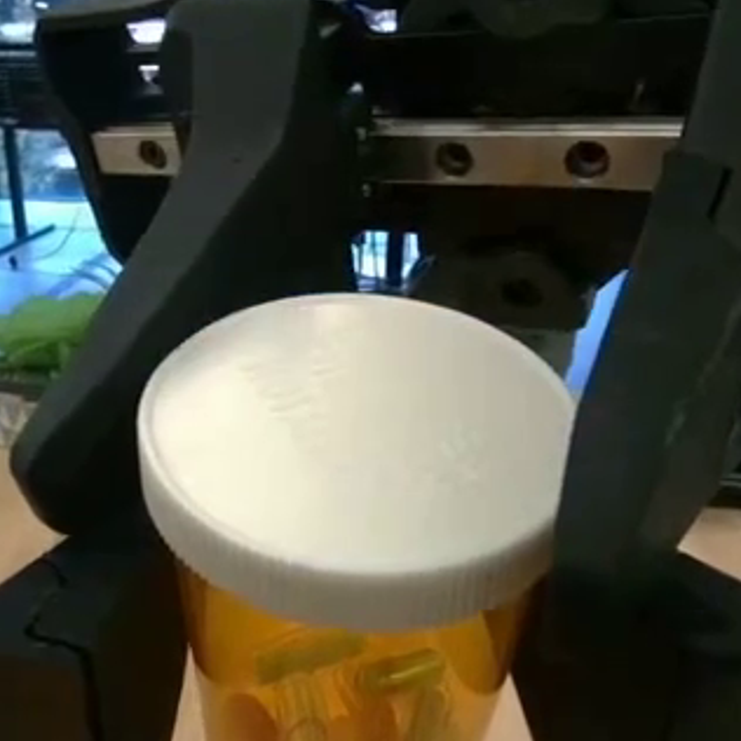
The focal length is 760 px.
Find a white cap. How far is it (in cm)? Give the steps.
Position in the image: (355, 418)
Endpoints: (139, 424), (557, 494)
Apparent size = sqrt((557 - 139)^2 + (494 - 424)^2) = 424 px
Physical size: about 4.1 cm
Distance from the camera = focal length * physical size / apparent size = 760 * 4.1 / 424 = 7.3 cm
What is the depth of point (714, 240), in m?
0.079
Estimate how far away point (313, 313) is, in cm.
9.0
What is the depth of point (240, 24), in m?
0.120
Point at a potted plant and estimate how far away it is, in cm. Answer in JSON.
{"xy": [31, 336], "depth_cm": 47.9}
